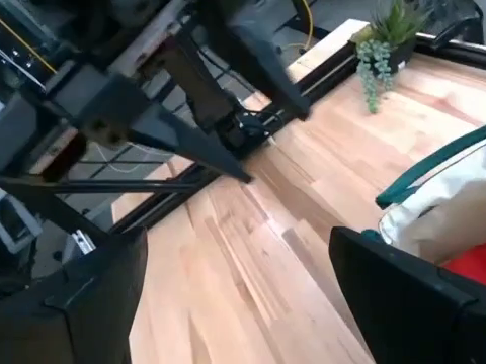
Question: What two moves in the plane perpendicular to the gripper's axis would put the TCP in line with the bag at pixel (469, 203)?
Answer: right: 232 millimetres; down: 72 millimetres

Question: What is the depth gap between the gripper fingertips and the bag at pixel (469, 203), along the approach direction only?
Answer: roughly 187 millimetres

